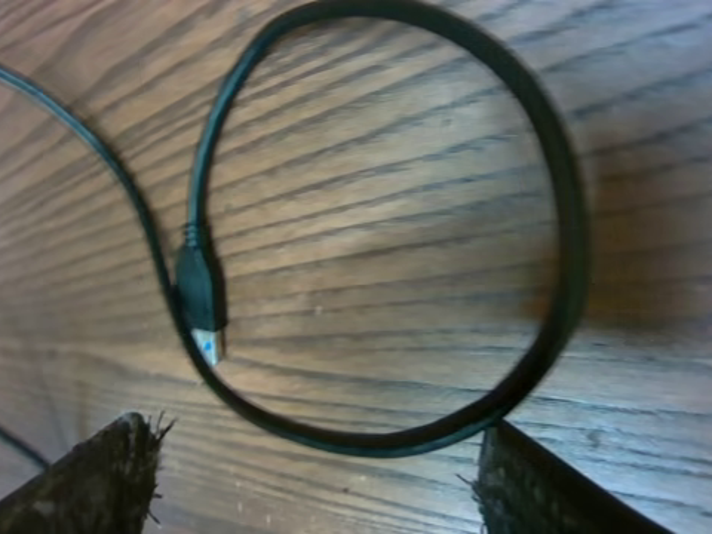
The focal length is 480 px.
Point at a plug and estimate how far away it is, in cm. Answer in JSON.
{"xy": [200, 281], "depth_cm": 16.2}
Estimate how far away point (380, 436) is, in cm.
14.7
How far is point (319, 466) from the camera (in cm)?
16.1
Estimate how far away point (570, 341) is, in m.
0.12
